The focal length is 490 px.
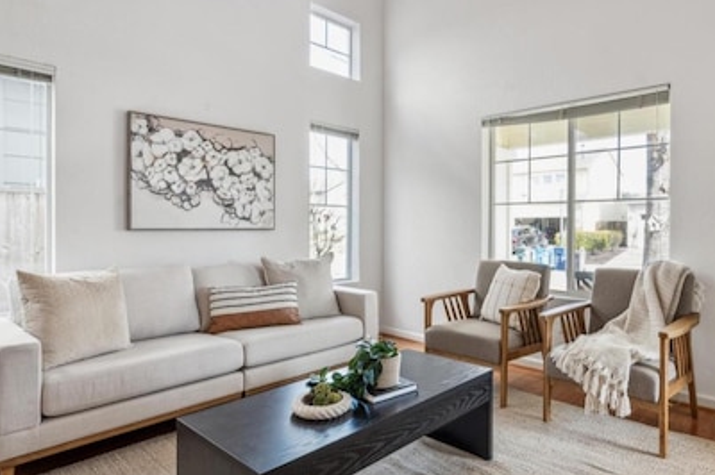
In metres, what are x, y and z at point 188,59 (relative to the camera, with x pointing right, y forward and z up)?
(-1.20, 3.78, 1.30)

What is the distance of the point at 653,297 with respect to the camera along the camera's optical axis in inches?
107

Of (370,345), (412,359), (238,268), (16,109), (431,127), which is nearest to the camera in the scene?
(370,345)

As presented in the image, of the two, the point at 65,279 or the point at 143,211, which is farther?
the point at 143,211

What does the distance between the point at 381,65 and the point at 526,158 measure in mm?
1931

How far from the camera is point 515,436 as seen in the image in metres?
2.56

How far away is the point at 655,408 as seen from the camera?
2809 mm

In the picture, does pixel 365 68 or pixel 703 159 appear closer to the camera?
pixel 703 159

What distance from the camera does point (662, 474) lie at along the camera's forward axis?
210 cm

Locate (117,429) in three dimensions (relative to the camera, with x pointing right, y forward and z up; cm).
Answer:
(-115, 261, -94)

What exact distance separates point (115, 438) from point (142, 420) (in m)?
0.32

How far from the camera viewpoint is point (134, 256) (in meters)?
3.58

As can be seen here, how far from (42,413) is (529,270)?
289 cm

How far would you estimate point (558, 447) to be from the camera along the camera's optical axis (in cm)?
241

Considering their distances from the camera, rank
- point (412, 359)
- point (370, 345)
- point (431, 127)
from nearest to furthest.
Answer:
point (370, 345) < point (412, 359) < point (431, 127)

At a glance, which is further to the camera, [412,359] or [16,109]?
[16,109]

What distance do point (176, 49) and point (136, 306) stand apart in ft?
6.06

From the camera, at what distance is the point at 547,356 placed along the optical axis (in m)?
2.70

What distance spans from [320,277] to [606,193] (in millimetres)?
2245

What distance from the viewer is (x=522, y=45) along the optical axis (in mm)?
3788

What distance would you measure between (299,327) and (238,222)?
110cm

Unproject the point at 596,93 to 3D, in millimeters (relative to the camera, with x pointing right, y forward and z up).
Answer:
(1735, 3327, 1045)

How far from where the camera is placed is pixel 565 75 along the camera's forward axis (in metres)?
3.51
